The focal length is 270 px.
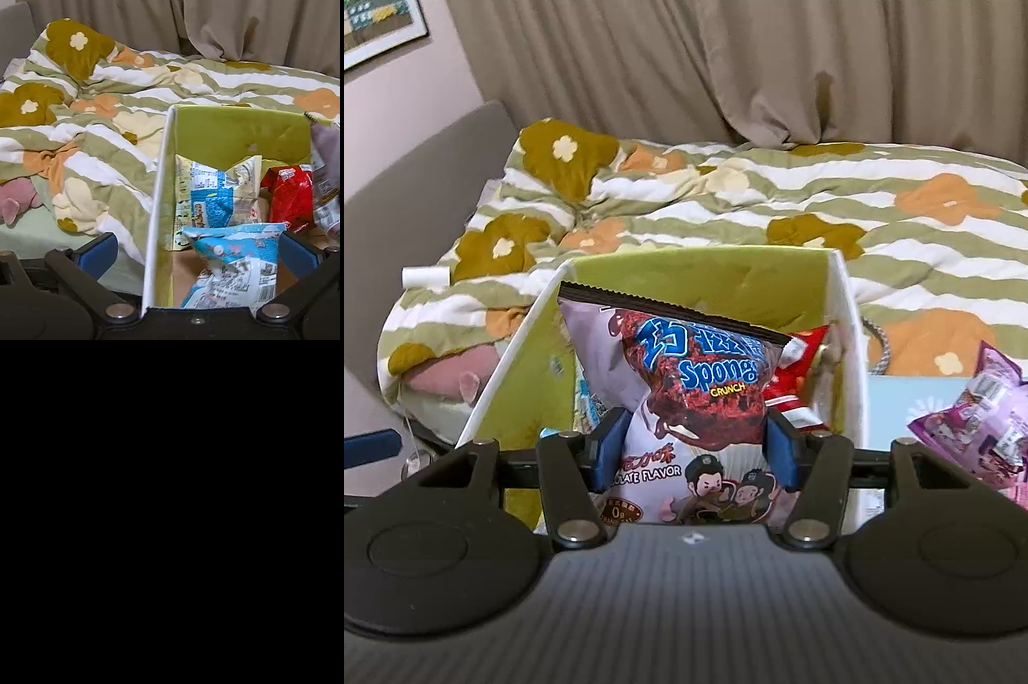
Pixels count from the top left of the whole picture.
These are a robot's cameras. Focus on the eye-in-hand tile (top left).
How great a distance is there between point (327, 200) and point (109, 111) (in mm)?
813

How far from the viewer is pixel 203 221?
290 millimetres

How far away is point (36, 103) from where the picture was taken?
816 mm

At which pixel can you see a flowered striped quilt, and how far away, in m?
(117,112), 0.863 m

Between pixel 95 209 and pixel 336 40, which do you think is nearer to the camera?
pixel 95 209

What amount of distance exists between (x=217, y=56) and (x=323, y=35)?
62.7 cm

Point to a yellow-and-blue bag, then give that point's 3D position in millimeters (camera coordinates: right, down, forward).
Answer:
(216, 194), at (52, 27, 291)

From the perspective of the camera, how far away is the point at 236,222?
0.29 metres

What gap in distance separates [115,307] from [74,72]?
1.06m

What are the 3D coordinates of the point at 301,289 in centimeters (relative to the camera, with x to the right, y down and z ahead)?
(3.8, 3.6, 6.5)

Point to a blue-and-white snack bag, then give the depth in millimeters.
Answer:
(234, 264), 224 millimeters

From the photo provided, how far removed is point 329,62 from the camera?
1194mm

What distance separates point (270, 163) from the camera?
376 mm

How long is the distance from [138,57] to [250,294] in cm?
108.5

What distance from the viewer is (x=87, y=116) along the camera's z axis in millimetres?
776

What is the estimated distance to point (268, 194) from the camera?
0.36 m

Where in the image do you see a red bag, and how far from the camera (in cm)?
(291, 197), 29.4 cm

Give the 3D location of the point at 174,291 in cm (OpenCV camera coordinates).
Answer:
(0.2, 13.9, 28.0)

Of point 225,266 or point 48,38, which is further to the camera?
point 48,38

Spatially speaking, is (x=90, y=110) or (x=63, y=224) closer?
(x=63, y=224)

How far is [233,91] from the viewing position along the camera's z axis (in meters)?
1.00
